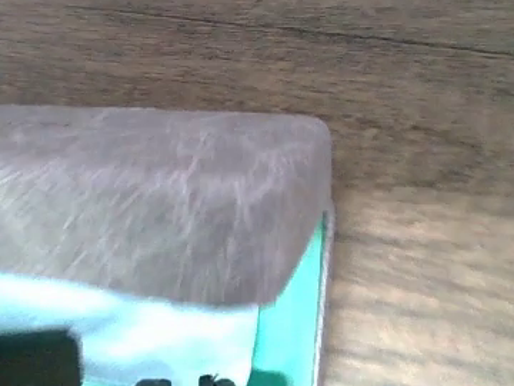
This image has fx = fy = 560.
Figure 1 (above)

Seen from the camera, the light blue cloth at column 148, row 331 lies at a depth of 15.1 cm.
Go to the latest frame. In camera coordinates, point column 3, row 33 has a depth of 16.5 cm.
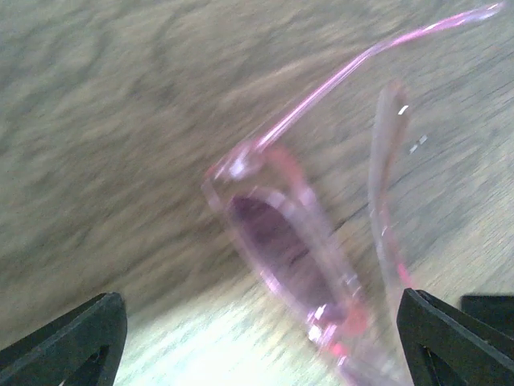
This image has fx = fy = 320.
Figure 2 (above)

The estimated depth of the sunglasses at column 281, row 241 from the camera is 12.2 cm.
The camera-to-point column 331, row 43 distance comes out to 12.7 cm.
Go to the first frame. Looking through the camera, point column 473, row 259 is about 14.0 cm away.
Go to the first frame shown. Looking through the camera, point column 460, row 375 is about 14.3 cm away.
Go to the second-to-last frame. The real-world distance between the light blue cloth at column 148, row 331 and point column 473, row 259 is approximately 8.4 cm.
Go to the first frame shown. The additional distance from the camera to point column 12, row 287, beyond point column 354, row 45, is 2.9 cm.
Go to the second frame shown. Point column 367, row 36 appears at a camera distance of 13.5 cm.
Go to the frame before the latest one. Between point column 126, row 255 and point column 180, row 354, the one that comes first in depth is point column 126, row 255.
